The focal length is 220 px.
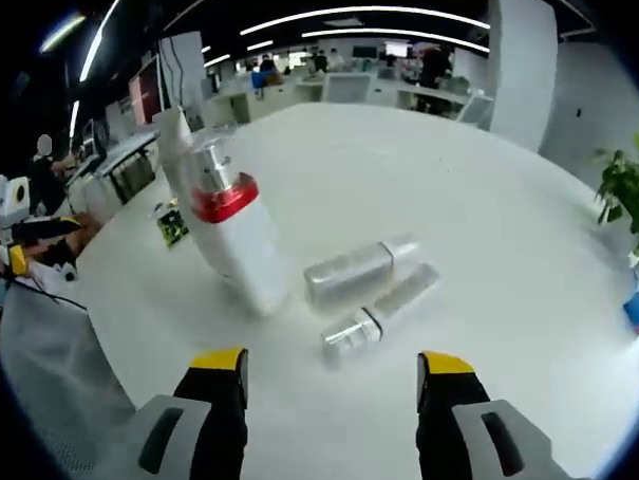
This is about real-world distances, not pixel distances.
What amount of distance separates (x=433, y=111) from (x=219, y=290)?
3.22 m

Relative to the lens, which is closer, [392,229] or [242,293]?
[242,293]

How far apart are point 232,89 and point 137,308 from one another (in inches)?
142.23

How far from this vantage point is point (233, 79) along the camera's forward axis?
8.536ft

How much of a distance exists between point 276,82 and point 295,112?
87.75 inches

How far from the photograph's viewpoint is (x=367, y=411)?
13.1cm

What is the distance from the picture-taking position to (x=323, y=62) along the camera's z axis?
3.83 metres

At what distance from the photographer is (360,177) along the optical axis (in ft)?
1.22

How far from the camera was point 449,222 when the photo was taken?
0.28 meters

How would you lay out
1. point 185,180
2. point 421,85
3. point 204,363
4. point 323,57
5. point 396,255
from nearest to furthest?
point 204,363, point 185,180, point 396,255, point 421,85, point 323,57

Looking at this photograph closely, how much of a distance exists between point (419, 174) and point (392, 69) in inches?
143.90

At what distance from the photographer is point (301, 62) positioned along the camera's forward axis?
380.6 centimetres

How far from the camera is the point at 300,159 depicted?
446 millimetres

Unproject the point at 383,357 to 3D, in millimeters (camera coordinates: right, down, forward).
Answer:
(53, 98, 162)

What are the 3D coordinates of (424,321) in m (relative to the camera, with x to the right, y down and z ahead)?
(0.097, 0.075, 0.181)

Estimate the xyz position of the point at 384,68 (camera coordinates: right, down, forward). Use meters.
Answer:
(1.067, -2.918, 2.824)

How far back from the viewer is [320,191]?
13.56 inches

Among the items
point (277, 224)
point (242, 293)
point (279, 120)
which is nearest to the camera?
point (242, 293)

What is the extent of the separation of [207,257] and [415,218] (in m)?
0.26

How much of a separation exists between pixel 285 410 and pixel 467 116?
1.93 meters

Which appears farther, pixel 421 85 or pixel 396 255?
pixel 421 85

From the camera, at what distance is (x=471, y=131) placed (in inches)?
25.45

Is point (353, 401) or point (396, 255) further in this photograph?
point (396, 255)
